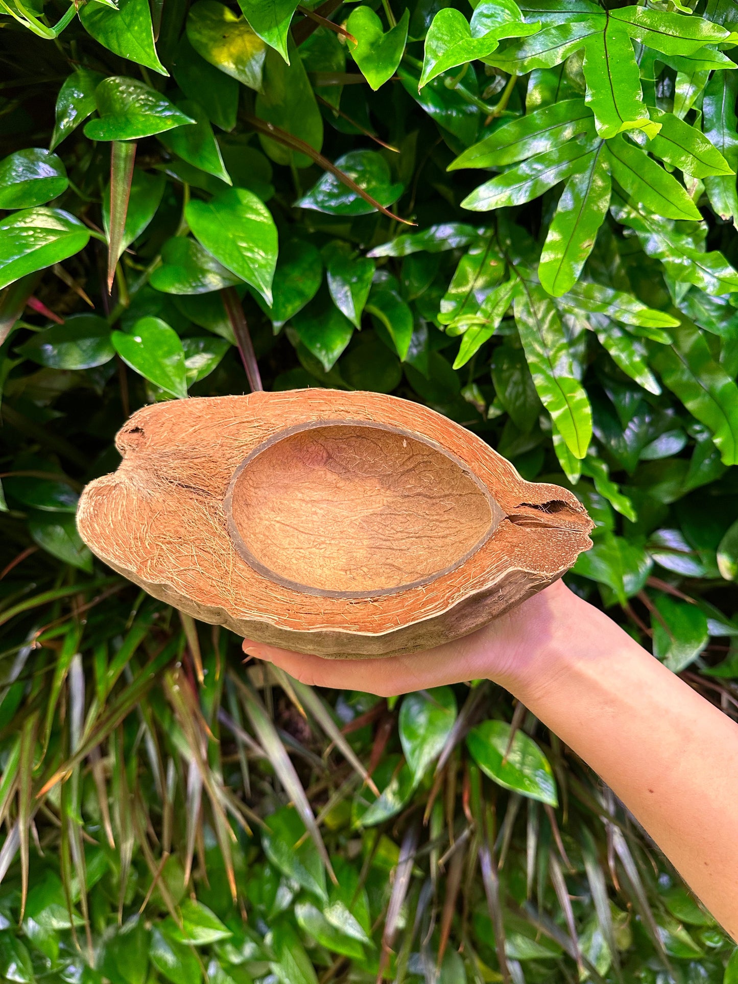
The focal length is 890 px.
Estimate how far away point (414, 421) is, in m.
0.54
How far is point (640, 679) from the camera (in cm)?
50.8
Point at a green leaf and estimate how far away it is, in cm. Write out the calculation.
Location: (552, 367)
Edge pixels: (523, 281), (584, 456)
Span in the image = sqrt((584 - 523)^2 + (456 - 281)^2) = 185 px
Actual span: about 11.6 cm
Distance from the camera = focal length * actual span / span in the image = 890 * 11.6 / 185 = 55.8 cm
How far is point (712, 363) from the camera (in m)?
0.58
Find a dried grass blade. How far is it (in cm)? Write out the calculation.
Location: (282, 765)
Edge pixels: (233, 674), (335, 883)
Span in the image = sqrt((335 - 233)^2 + (883 - 674)^2) = 233 px
Actual span: about 16.6 cm
Distance from the camera = focal length * actual span / span in the image = 890 * 16.6 / 233 = 63.4 cm
